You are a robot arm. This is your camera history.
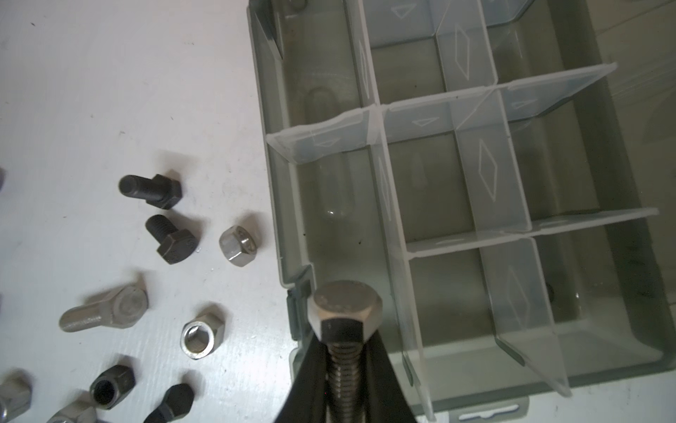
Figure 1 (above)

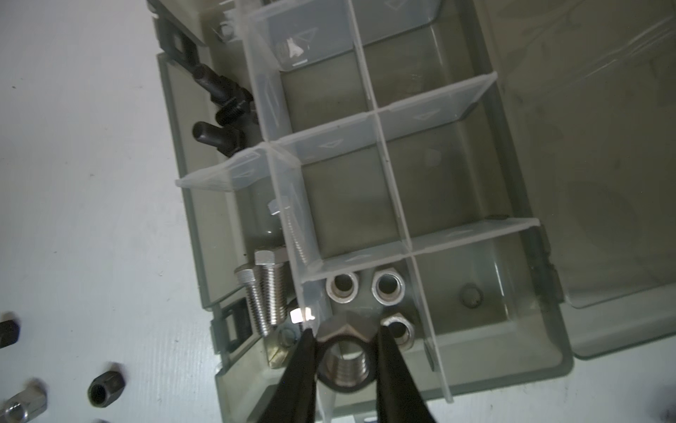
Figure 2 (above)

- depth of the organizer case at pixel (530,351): 0.14 m.
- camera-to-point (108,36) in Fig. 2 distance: 0.22 m.
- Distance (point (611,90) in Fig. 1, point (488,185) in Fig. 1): 0.08 m.
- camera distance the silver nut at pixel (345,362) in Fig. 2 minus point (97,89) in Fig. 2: -0.12 m.
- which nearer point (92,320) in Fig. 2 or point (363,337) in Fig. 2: Point (363,337) in Fig. 2.
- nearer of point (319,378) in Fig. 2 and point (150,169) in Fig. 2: Point (319,378) in Fig. 2.
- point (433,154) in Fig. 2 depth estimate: 0.18 m.
